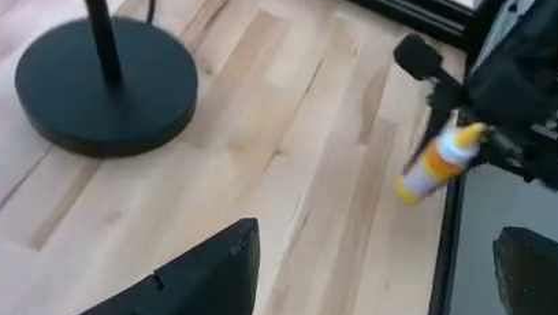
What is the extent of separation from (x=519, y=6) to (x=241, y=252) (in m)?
0.549

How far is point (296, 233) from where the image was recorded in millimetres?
406

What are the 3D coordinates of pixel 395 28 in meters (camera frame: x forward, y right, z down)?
(0.584, 0.158, -0.175)

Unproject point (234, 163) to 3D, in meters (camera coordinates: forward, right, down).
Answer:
(0.434, -0.041, 0.006)

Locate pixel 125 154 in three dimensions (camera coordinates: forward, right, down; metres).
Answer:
(0.414, -0.134, -0.003)

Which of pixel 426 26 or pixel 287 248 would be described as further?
pixel 426 26

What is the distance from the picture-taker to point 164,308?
65 millimetres

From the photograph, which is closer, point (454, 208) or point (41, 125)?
point (41, 125)

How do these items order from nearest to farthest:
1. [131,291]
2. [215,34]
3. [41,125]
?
[131,291] → [41,125] → [215,34]

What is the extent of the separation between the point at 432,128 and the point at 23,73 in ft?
1.183

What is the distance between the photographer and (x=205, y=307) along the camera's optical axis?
7.3cm

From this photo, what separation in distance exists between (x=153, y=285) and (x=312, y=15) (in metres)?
0.536

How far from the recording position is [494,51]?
0.348 meters

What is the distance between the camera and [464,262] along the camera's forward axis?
0.416 metres

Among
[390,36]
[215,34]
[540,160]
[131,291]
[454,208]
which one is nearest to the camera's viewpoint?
[131,291]

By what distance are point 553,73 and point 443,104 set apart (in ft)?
0.293

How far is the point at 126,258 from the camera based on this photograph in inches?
14.69

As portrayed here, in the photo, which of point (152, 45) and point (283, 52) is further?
point (283, 52)

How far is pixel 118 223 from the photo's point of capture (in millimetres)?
386

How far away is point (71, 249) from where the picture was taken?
37.0 cm

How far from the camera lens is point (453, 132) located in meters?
0.341

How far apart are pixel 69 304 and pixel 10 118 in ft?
0.587

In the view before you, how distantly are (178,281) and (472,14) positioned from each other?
2.072 ft
